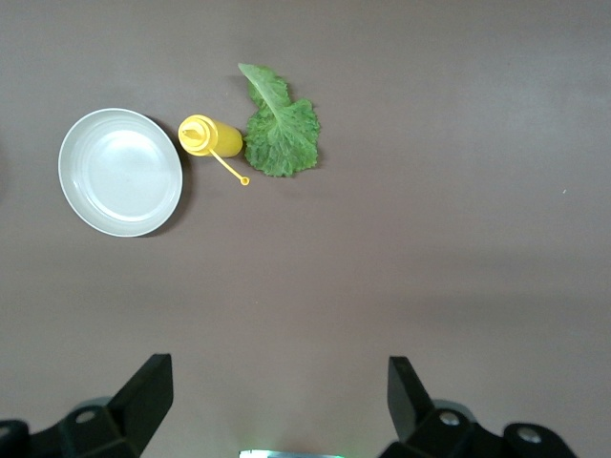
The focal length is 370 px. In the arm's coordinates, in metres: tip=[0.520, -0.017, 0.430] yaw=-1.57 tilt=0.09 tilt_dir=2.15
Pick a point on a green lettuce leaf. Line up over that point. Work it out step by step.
Green lettuce leaf: at (279, 128)
Where the gripper would land: (318, 223)
Gap right in the picture ≈ -0.056 m
Gap up in the picture ≈ 0.146 m
Picture right, in the arm's axes = (cos(yaw), sin(yaw)) = (cos(-1.57), sin(-1.57)) = (0.001, -1.000)
Picture up, in the arm's axes = (-sin(yaw), cos(yaw)) = (1.000, 0.001)
Move = gap right · picture right + gap up · picture up = -0.056 · (0.001, -1.000) + 0.146 · (1.000, 0.001) = (0.146, 0.056) m
Target = tip + move = (0.520, -0.017) + (0.146, 0.056) = (0.666, 0.039) m
Length of the move = √(0.146² + 0.056²) = 0.156 m
Lined up to begin with (within 0.02 m)? 0.156 ≥ 0.02, so no
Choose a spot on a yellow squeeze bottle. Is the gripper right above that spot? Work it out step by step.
Yellow squeeze bottle: at (211, 135)
Where the gripper would land: (318, 223)
Gap right in the picture ≈ -0.120 m
Gap up in the picture ≈ 0.126 m
Picture right, in the arm's axes = (cos(yaw), sin(yaw)) = (cos(-1.57), sin(-1.57)) = (0.001, -1.000)
Picture up, in the arm's axes = (-sin(yaw), cos(yaw)) = (1.000, 0.001)
Move = gap right · picture right + gap up · picture up = -0.120 · (0.001, -1.000) + 0.126 · (1.000, 0.001) = (0.126, 0.120) m
Target = tip + move = (0.520, -0.017) + (0.126, 0.120) = (0.646, 0.103) m
Length of the move = √(0.126² + 0.120²) = 0.174 m
Lined up (within 0.02 m)? 0.174 ≥ 0.02, so no
